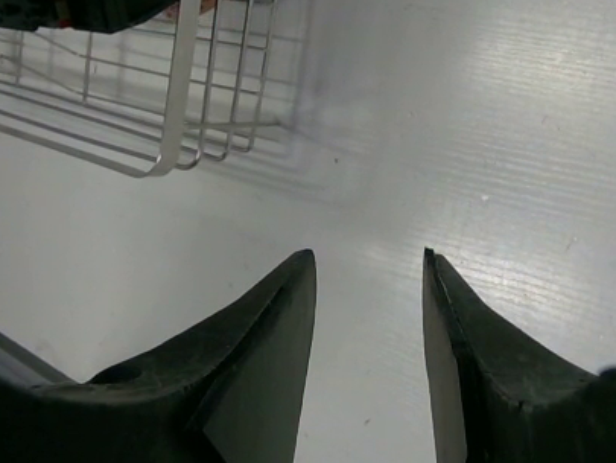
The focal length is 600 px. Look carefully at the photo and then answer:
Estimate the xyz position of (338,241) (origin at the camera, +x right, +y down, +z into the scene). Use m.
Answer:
(0.021, 0.006, 0.411)

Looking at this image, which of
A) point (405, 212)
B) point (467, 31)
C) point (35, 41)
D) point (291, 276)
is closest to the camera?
point (291, 276)

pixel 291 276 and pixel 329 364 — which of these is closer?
pixel 291 276

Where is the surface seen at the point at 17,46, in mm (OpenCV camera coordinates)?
(-289, -186, 625)

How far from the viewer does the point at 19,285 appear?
0.686m

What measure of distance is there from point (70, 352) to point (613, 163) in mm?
547

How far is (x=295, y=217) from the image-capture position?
43.2 cm

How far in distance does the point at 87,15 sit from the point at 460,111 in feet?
0.669

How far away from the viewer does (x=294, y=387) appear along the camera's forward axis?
0.128 metres

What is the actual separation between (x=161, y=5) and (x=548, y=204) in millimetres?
238

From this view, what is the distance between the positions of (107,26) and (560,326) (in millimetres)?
283

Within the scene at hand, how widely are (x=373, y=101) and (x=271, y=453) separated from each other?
11.87 inches

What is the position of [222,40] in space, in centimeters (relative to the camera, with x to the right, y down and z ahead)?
(-6.4, -14.5, 45.5)

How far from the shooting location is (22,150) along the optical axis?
65.2 cm

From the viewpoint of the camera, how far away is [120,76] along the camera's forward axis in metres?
0.534

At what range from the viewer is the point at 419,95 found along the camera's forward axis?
1.175ft

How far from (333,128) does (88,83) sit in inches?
10.92

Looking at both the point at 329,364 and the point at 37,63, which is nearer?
the point at 329,364

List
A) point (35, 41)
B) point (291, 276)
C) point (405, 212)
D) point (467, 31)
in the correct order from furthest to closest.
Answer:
point (35, 41) → point (405, 212) → point (467, 31) → point (291, 276)

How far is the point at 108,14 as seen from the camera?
29.3 centimetres

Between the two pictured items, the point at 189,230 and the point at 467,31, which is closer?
the point at 467,31

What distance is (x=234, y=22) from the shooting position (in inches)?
17.52

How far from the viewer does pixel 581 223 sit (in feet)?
1.006
